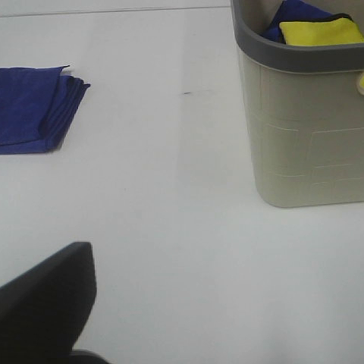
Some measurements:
**Question:** vertical gripper-frame offset to the yellow cloth at 326,31?
**Answer:** Up: 2.5 inches.

**Question:** Which side of the fingers is the yellow cloth at 326,31 on, and how far over?
**Answer:** Right: 4.8 inches.

